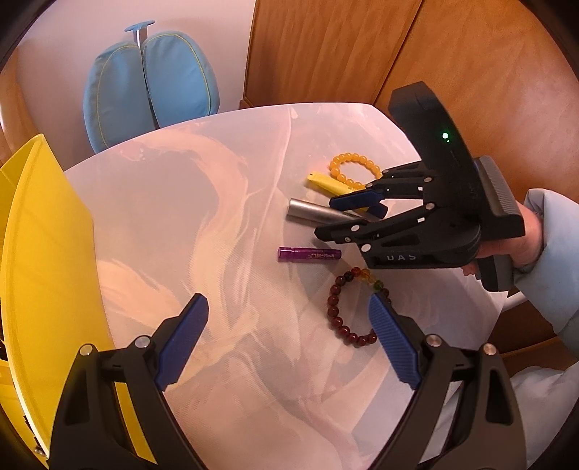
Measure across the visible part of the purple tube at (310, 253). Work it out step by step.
Actual size ≈ 6.1 cm
Endpoints: (277, 253), (341, 253)
Size in the image = 341 − 277 = 64 px
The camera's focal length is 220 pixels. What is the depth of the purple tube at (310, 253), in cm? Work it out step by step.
Distance = focal length × actual size ÷ size in the image = 220 × 6.1 ÷ 64 = 21.0 cm
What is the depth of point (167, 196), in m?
0.21
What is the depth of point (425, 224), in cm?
12.5
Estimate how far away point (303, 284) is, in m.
0.19
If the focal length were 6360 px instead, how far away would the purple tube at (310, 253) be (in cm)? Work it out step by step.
Distance = focal length × actual size ÷ size in the image = 6360 × 6.1 ÷ 64 = 606.2 cm
